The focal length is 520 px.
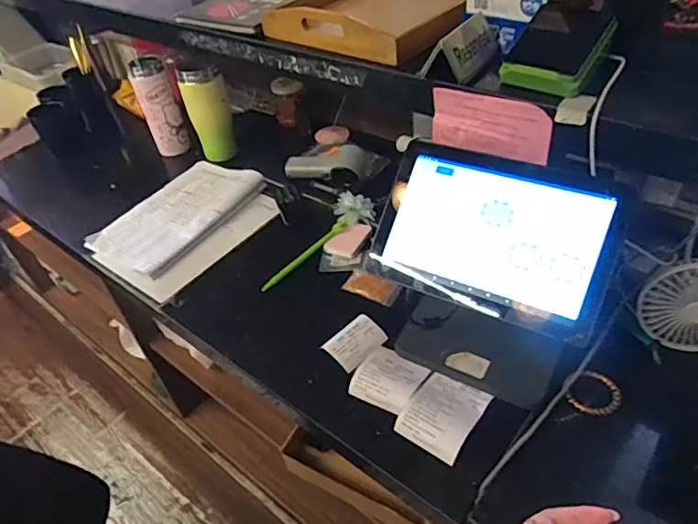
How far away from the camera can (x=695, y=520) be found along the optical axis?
22.83 inches

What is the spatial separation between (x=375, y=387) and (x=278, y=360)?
152 millimetres

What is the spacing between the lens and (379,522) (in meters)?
0.94

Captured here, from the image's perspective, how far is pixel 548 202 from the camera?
531mm

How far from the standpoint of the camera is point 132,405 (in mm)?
1695

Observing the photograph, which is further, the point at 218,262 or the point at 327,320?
the point at 218,262

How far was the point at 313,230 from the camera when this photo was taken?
0.90m

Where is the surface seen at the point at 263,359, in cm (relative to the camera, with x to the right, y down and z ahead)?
(-12.0, 13.7, 72.3)

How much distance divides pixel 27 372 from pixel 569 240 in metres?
1.96

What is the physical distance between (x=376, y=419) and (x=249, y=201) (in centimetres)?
51.5

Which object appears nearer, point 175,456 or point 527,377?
point 527,377

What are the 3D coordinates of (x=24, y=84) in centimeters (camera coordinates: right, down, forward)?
(-91.0, -49.7, 144.8)

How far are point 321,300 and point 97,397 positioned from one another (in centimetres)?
130.2

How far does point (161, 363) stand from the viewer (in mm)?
1321

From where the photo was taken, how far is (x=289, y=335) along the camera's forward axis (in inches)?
29.72

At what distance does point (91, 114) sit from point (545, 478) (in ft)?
4.34

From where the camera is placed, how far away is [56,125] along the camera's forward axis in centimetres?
118.1

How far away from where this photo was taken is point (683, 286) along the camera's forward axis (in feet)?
2.04

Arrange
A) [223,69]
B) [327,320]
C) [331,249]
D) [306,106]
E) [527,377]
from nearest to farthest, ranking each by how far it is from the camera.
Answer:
[527,377] → [327,320] → [331,249] → [306,106] → [223,69]

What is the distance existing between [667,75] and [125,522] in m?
1.61

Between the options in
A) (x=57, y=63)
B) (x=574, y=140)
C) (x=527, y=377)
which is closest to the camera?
(x=574, y=140)

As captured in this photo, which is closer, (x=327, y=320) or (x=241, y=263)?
(x=327, y=320)

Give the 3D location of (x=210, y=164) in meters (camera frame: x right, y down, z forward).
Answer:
(-0.289, -0.203, 1.075)
